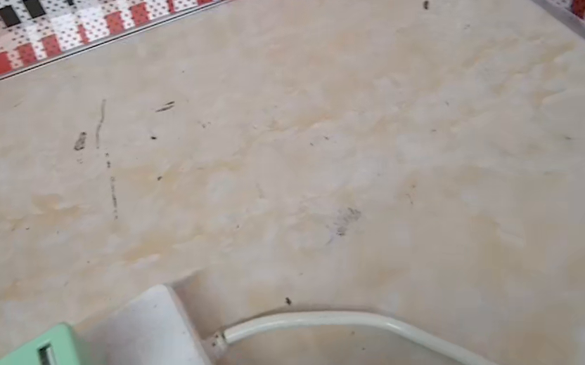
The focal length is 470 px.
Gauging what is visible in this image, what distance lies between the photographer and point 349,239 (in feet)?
0.893

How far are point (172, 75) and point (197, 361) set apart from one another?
27.7 cm

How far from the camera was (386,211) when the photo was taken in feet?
0.918

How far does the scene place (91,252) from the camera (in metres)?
0.295

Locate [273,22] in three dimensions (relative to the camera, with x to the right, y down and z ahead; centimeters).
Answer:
(-1.9, -14.0, 44.4)

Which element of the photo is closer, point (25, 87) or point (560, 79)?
point (560, 79)

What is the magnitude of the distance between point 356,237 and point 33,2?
1.493 ft

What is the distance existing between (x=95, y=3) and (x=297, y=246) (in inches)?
16.08

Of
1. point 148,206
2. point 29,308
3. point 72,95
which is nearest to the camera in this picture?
point 29,308

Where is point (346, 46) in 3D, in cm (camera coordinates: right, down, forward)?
(4.3, -10.5, 39.7)

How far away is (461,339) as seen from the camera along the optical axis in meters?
0.227

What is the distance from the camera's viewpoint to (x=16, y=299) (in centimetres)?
27.9

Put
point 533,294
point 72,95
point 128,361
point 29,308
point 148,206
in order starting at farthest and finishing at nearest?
point 72,95 > point 148,206 > point 29,308 > point 533,294 > point 128,361

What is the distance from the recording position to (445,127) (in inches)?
12.52

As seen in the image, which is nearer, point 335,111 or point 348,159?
point 348,159

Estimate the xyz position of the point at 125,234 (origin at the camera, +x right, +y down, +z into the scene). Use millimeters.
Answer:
(-111, 32, 301)

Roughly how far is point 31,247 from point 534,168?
0.319m

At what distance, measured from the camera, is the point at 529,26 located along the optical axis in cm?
37.2

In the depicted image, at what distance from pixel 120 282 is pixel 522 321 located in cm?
21.3

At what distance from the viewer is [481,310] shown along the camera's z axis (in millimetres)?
234

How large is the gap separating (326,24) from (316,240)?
0.221 m

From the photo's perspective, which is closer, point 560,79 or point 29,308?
point 29,308

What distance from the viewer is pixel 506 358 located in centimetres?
21.9
